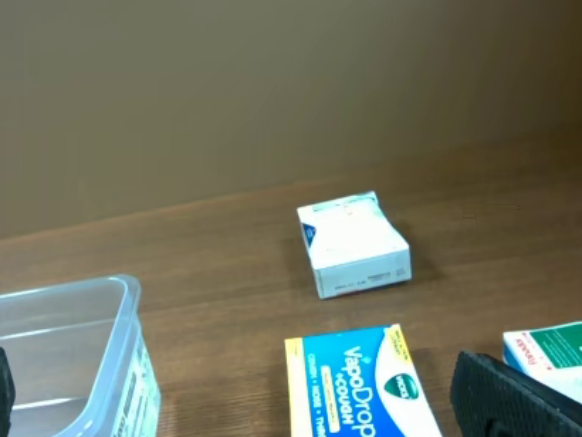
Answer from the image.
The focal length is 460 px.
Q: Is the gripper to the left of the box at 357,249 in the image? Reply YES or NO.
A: YES
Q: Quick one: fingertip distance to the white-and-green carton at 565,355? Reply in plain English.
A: Distance from the fingertips to the white-and-green carton at 565,355: 26.3 cm.
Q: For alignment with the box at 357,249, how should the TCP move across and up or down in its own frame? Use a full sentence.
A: The in-plane displacement from the gripper axis to the box at 357,249 amounts to 9.3 cm right and 12.5 cm down.
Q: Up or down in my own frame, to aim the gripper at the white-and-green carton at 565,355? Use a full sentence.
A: In the gripper's frame, the vertical direction toward the white-and-green carton at 565,355 is down.
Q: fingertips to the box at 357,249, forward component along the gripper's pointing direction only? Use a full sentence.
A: The along-axis distance from the fingertips to the box at 357,249 works out to 26.7 cm.
